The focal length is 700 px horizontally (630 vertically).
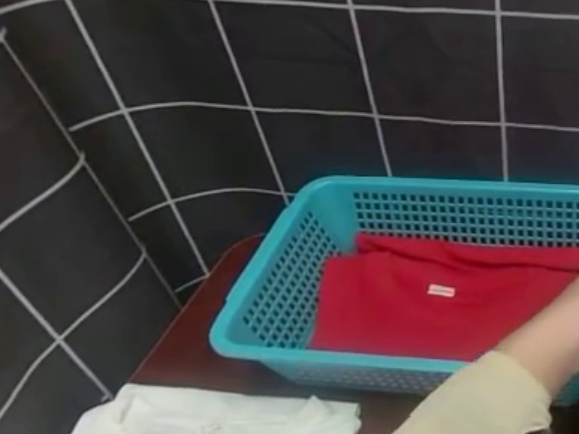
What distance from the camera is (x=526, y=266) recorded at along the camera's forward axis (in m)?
0.718

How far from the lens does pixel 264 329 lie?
0.687 metres

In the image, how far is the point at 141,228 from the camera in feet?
2.671

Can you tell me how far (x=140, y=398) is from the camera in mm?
707

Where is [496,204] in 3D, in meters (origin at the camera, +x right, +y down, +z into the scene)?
(0.209, -0.016, 0.720)

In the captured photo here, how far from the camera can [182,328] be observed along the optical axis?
31.07 inches

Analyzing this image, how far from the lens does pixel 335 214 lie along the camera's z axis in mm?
779

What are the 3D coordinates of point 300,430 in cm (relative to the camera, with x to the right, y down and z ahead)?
(0.9, 20.2, 62.7)

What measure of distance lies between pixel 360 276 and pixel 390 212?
8.6 centimetres

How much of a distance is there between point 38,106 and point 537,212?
44.7cm

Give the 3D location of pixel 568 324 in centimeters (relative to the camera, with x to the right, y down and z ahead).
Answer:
(16.8, 7.5, 41.3)

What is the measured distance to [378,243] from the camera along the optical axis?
2.581 feet

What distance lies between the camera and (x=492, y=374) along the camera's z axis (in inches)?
16.00

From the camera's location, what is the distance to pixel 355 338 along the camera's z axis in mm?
691
